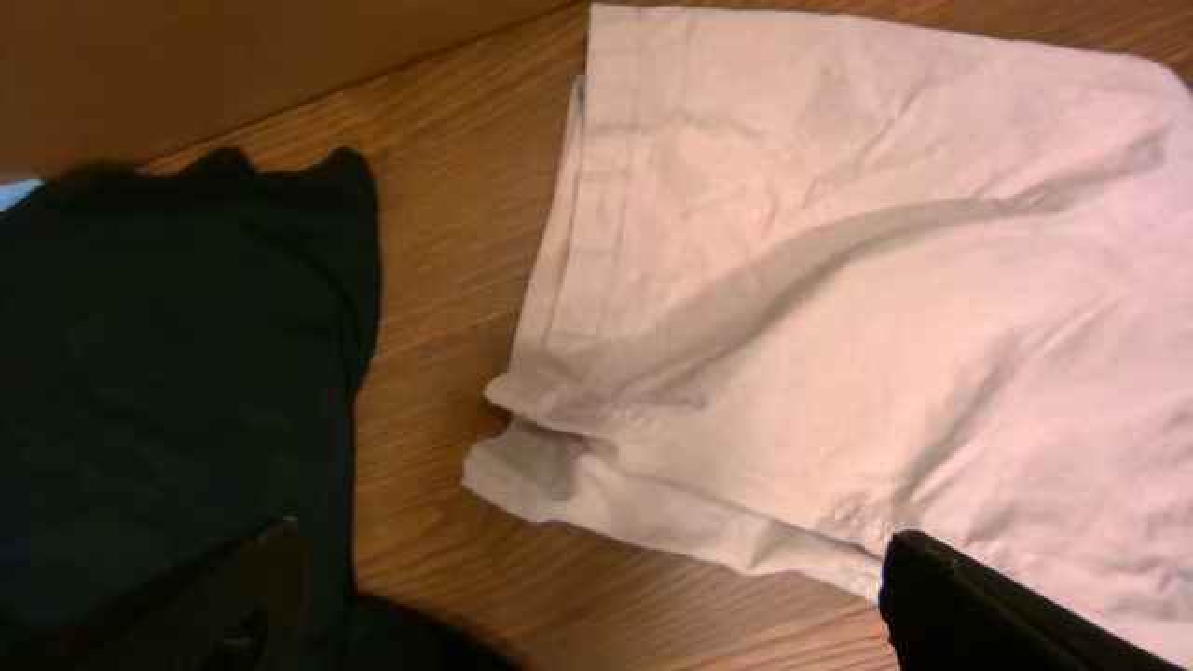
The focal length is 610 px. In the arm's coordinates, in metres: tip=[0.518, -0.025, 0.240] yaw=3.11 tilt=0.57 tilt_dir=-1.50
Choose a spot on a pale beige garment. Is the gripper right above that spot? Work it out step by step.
Pale beige garment: at (854, 345)
Where the gripper would land: (624, 449)
Error right in the picture ≈ 0.126 m
Error up in the picture ≈ 0.057 m
Picture right, in the arm's axes = (cos(yaw), sin(yaw)) = (cos(3.11), sin(3.11)) = (-1.000, 0.032)
Picture up, in the arm's axes = (-sin(yaw), cos(yaw)) = (-0.032, -1.000)
Move = error right × picture right + error up × picture up = 0.126 × (-1.000, 0.032) + 0.057 × (-0.032, -1.000) = (-0.128, -0.053) m
Goal = tip + move = (0.518, -0.025) + (-0.128, -0.053) = (0.390, -0.078) m
Distance to move = √((-0.128)² + (-0.053)²) = 0.139 m
Lined up (within 0.02 m)? 0.139 ≥ 0.02, so no
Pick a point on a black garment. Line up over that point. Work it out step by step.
Black garment: at (192, 278)
Where the gripper would land: (624, 449)
Error right in the picture ≈ -0.248 m
Error up in the picture ≈ 0.092 m
Picture right, in the arm's axes = (cos(yaw), sin(yaw)) = (cos(3.11), sin(3.11)) = (-1.000, 0.032)
Picture up, in the arm's axes = (-sin(yaw), cos(yaw)) = (-0.032, -1.000)
Move = error right × picture right + error up × picture up = -0.248 × (-1.000, 0.032) + 0.092 × (-0.032, -1.000) = (0.245, -0.100) m
Goal = tip + move = (0.518, -0.025) + (0.245, -0.100) = (0.763, -0.125) m
Distance to move = √(0.245² + (-0.100)²) = 0.265 m
Lined up before the move (within 0.02 m)? 0.265 ≥ 0.02, so no
